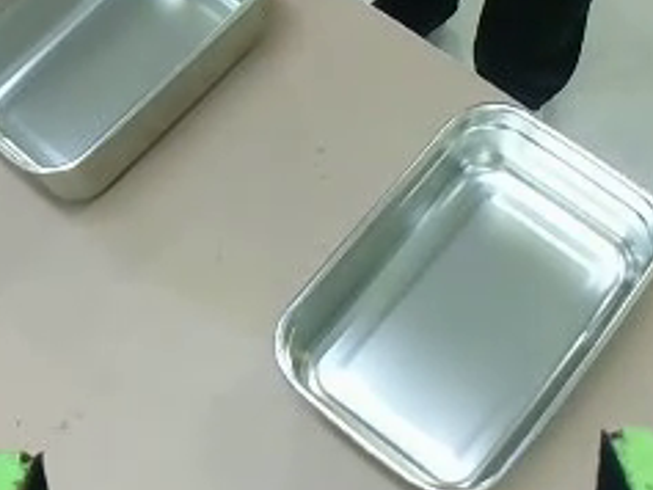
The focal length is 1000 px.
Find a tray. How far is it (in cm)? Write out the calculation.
Pixel: (450, 326)
Endpoints: (356, 438), (592, 158)
Span in pixels = sqrt((592 - 356)^2 + (438 - 158)^2) = 366 px
Real span: about 18.4 cm
Distance from the camera = focal length * real span / span in pixels = 1000 * 18.4 / 366 = 50.3 cm
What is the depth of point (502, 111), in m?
0.50
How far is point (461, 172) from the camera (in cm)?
53.1
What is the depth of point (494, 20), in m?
1.36
